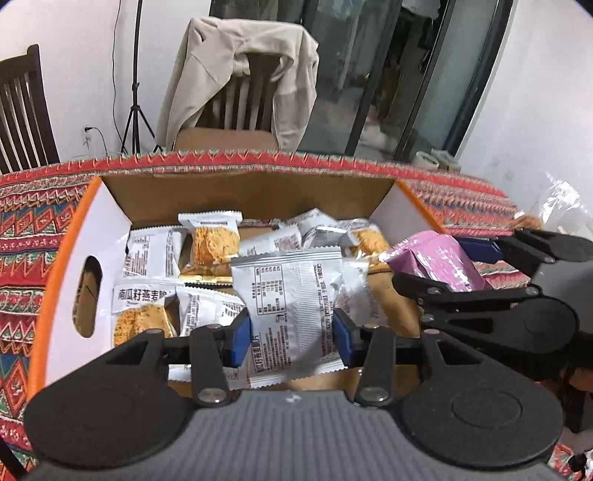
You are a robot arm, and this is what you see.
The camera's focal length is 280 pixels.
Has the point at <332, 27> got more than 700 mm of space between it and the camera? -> yep
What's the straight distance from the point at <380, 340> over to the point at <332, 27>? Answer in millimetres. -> 2367 mm
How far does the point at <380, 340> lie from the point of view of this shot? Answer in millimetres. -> 90 mm
